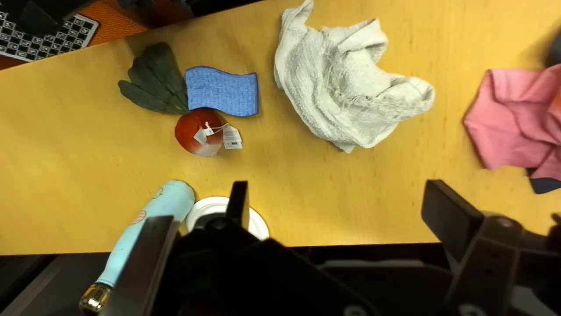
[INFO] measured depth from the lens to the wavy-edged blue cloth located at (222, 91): 50.1 cm
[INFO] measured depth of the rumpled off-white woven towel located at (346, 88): 41.1 cm
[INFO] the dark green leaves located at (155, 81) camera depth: 51.4 cm
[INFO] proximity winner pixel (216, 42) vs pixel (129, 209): pixel (216, 42)
